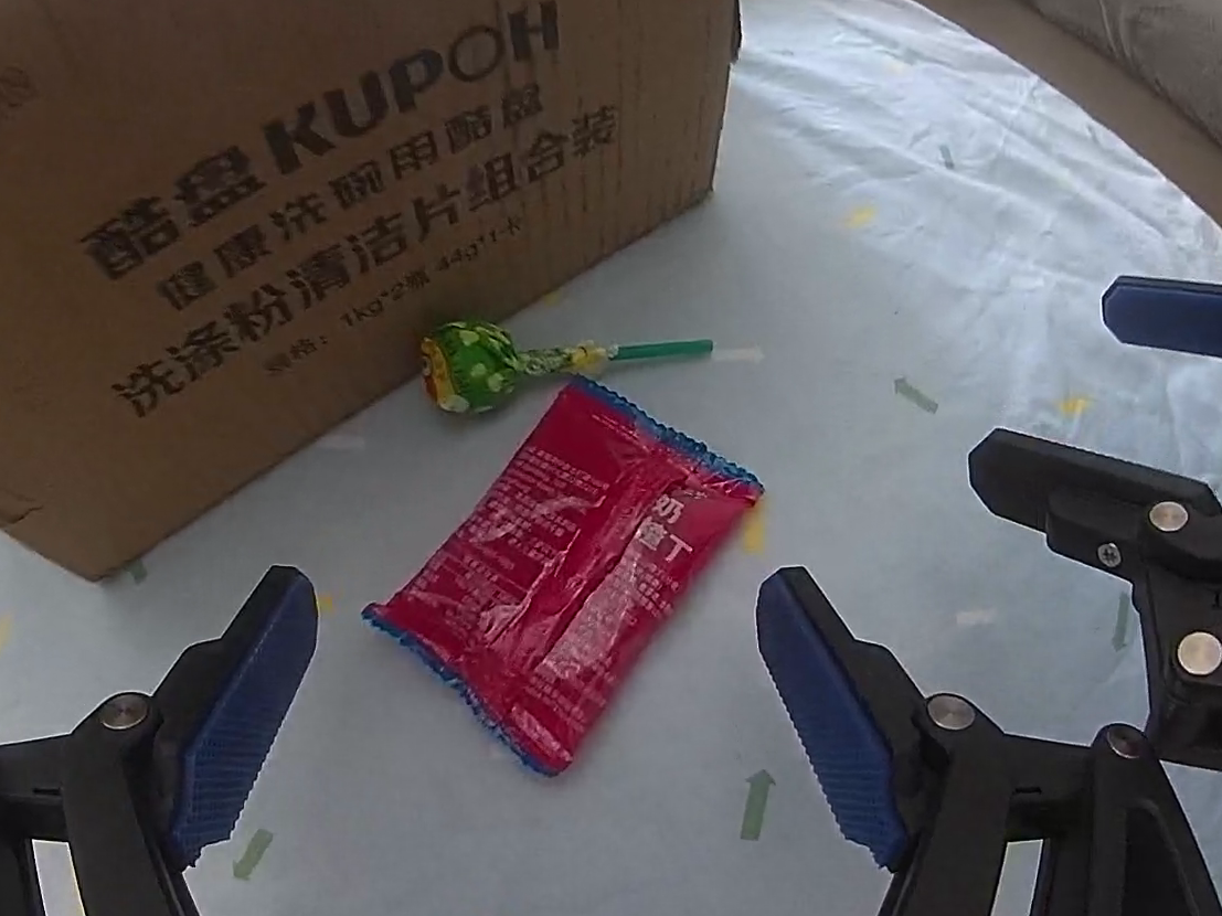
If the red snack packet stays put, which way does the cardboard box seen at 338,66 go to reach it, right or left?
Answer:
right
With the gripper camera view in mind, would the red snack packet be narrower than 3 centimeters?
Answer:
no
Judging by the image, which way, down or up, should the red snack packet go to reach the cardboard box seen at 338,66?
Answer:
up
